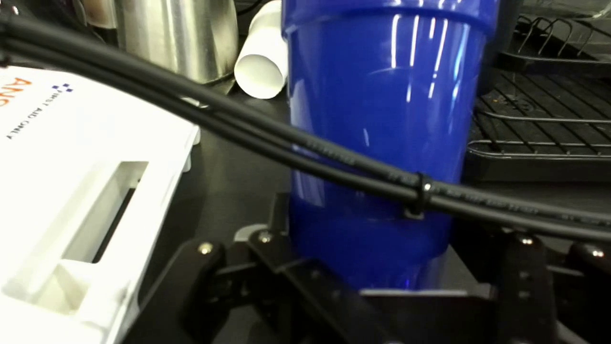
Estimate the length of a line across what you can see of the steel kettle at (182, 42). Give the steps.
Physical span ≈ 11.9 cm
Endpoints: (118, 42), (237, 42)
Span in the image = 237 - 118 = 119 px
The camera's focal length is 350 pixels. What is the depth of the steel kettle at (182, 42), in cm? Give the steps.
Distance = focal length × physical span / span in the image = 350 × 11.9 / 119 = 35.0 cm
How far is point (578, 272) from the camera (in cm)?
11.1
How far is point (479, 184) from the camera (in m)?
0.286
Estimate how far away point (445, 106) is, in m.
0.111
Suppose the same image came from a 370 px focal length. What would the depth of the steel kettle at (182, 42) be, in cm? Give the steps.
Distance = focal length × physical span / span in the image = 370 × 11.9 / 119 = 37.0 cm
